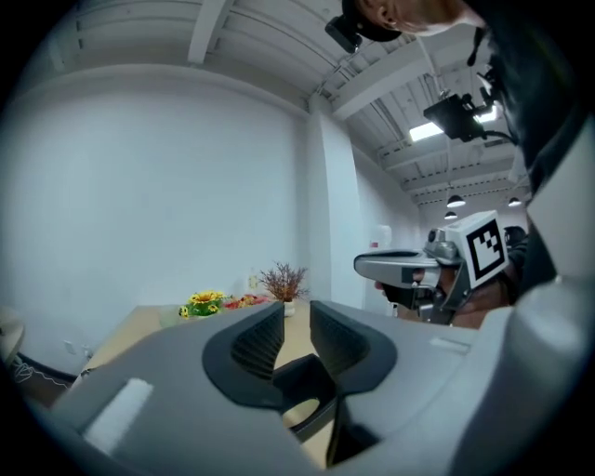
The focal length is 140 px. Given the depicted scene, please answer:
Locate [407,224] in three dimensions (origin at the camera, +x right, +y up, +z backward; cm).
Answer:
(289.2, 29.1, -310.9)

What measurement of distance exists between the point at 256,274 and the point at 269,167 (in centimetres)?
83.2

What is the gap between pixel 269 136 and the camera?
3.523 ft

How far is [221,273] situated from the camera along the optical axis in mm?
806

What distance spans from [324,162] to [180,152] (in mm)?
1104

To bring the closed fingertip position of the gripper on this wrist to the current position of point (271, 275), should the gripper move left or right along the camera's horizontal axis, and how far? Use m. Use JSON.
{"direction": "left", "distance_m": 0.136}

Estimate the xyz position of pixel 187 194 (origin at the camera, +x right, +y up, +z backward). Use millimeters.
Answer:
(-670, 250, -712)

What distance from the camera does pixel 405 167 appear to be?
2.59 m

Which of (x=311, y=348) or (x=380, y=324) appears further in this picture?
(x=311, y=348)

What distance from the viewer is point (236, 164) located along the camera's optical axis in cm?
90.4

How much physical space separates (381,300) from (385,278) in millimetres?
1534

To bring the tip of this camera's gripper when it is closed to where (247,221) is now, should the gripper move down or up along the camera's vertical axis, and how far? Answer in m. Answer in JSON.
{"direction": "up", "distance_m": 0.149}

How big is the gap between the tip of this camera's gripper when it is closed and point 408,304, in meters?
0.16

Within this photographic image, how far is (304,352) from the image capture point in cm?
37.8

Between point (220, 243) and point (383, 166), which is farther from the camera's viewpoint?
point (383, 166)

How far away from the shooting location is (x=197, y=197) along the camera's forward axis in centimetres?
74.8

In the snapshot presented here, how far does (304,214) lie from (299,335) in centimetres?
94.6

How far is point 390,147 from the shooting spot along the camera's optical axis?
2.04 metres

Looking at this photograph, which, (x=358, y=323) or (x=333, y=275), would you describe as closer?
(x=358, y=323)

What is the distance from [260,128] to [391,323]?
1430 millimetres

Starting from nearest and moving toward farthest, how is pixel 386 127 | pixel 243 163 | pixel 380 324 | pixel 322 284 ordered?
pixel 380 324 < pixel 243 163 < pixel 322 284 < pixel 386 127

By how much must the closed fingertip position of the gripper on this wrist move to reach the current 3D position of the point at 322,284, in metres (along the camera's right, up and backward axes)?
(0.201, -0.357, -1.008)

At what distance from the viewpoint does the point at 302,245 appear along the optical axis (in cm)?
119.6

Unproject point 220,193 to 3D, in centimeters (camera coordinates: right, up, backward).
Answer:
(-50.0, 27.5, -83.5)

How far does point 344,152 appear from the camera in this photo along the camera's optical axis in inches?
51.72

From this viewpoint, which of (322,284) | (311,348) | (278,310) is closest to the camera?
(278,310)

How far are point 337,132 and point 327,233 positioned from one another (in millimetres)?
1149
